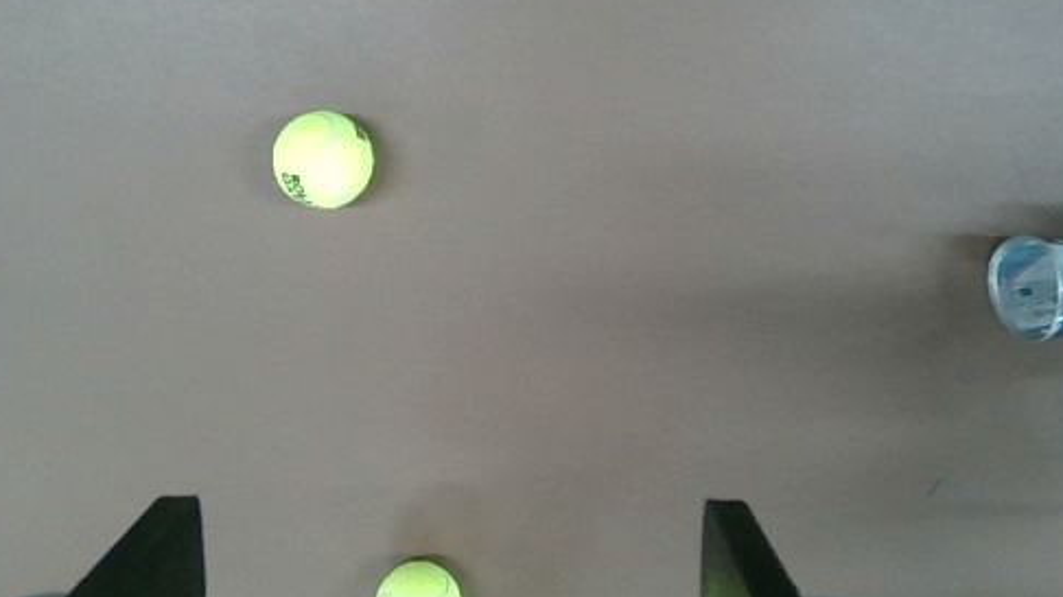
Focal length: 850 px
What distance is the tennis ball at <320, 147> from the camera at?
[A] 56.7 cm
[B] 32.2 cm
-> [A] 56.7 cm
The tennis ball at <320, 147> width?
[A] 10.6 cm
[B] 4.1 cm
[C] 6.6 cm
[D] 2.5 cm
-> [C] 6.6 cm
